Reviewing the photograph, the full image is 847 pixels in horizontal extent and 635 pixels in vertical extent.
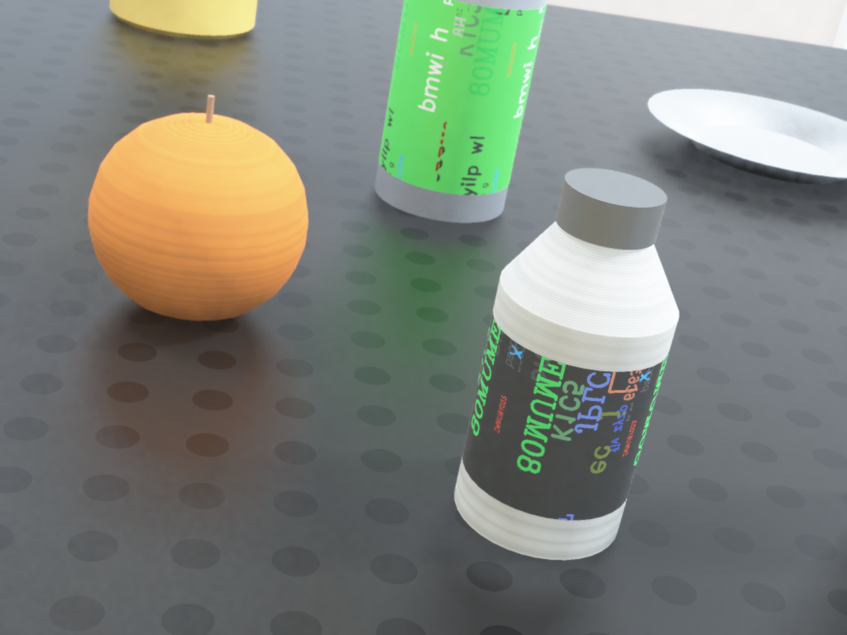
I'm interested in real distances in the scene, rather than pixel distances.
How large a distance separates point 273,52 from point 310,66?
0.034m

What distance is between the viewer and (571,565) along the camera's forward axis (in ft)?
1.269

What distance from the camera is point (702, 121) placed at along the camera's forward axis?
855 millimetres

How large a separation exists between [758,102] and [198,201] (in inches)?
22.04

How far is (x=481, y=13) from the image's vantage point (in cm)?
58.2

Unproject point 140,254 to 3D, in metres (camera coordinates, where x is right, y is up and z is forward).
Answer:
(-0.101, 0.023, 0.449)

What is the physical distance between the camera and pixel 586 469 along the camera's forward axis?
37.4 cm

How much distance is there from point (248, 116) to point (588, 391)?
41.3cm

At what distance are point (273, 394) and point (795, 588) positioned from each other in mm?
188

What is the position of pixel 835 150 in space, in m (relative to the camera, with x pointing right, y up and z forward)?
(0.277, 0.112, 0.845)

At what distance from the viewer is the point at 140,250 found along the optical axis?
0.448 metres

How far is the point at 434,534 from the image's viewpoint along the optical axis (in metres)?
0.390

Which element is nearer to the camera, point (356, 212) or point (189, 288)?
point (189, 288)

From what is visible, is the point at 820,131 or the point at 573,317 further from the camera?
the point at 820,131

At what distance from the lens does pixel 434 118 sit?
1.988 feet

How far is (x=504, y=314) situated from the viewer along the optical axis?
37.0 centimetres

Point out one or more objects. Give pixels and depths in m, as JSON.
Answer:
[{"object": "bottle", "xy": [570, 373], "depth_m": 0.360}]

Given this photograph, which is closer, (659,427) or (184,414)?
(184,414)
